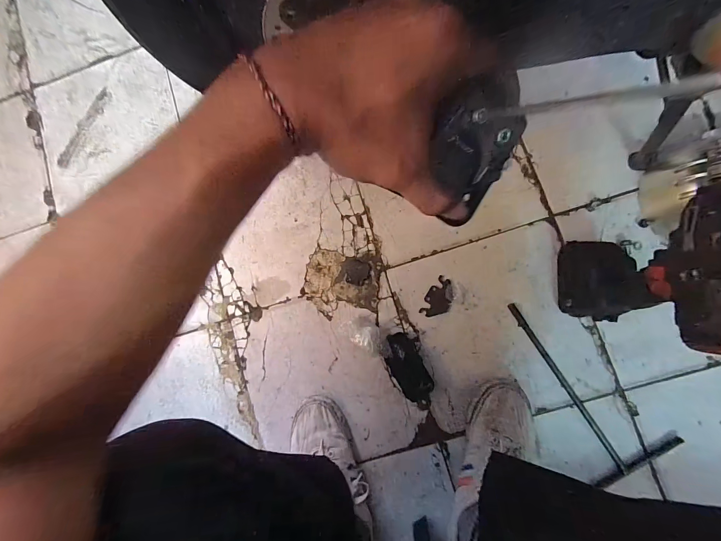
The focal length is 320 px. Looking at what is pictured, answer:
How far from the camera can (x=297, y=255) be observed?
58.4 centimetres

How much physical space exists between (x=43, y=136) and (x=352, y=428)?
85.7 centimetres

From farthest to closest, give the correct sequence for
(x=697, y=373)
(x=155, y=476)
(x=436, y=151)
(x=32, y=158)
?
(x=32, y=158) > (x=697, y=373) > (x=155, y=476) > (x=436, y=151)

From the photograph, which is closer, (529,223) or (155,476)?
(155,476)

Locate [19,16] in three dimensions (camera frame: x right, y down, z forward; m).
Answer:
(-0.748, -0.559, 0.695)

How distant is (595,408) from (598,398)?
17 mm

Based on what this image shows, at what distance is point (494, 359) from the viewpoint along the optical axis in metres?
0.534

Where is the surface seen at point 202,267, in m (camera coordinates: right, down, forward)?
(-0.090, -0.002, 0.180)

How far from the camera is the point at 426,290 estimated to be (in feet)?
1.817

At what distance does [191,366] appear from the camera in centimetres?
59.0

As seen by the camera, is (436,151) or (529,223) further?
(529,223)

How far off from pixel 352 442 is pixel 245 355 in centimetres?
24.2

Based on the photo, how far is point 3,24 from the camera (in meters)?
0.698

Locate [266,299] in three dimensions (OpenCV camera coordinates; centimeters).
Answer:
(-17.3, 5.4, 58.1)

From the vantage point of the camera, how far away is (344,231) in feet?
1.904

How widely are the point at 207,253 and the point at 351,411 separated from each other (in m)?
0.455

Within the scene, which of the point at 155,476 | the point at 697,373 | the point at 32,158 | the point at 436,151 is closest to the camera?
the point at 436,151

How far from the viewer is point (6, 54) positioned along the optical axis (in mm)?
692

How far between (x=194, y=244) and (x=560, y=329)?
563 millimetres

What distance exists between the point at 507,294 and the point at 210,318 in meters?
0.537

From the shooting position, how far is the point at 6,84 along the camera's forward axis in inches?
27.04

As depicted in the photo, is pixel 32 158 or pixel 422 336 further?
pixel 32 158

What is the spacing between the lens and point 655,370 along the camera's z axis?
0.505m
